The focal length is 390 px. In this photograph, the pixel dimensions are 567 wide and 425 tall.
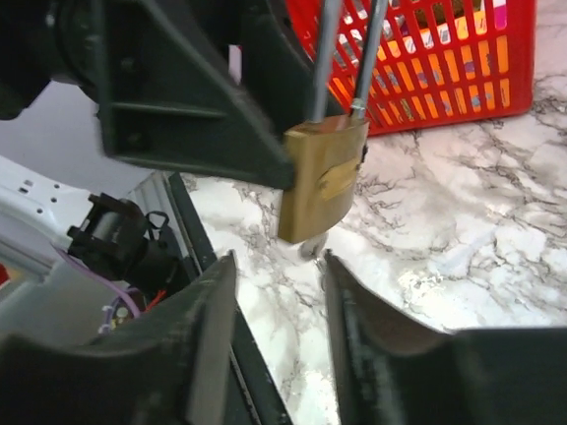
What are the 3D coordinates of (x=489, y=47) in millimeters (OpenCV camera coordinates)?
(185, -148, 337)

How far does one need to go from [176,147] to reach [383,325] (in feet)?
0.374

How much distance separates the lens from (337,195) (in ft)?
0.536

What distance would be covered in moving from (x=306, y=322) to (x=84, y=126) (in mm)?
532

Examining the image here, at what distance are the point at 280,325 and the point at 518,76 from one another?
13.37 inches

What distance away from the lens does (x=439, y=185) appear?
40.6 cm

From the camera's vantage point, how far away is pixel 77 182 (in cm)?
72.3

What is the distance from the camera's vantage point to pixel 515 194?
0.355 m

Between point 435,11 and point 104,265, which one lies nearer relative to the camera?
point 435,11

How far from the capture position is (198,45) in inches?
5.47

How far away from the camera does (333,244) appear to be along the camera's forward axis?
436mm

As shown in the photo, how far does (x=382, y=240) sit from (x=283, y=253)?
0.409 feet

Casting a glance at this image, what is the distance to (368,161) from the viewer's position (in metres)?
0.483

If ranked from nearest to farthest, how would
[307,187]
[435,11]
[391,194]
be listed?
[307,187] < [435,11] < [391,194]

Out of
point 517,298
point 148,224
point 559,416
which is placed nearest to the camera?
point 559,416

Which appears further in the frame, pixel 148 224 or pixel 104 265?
pixel 148 224

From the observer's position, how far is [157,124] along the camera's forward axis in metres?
0.162

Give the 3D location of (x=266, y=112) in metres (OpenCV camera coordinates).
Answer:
(-0.009, -0.053, 0.204)

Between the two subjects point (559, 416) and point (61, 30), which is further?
point (61, 30)

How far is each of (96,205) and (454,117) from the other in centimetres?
42.0

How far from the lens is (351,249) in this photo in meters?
0.418

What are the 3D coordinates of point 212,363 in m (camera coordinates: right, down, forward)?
(-0.018, 0.039, 0.100)

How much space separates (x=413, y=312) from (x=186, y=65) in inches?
11.36
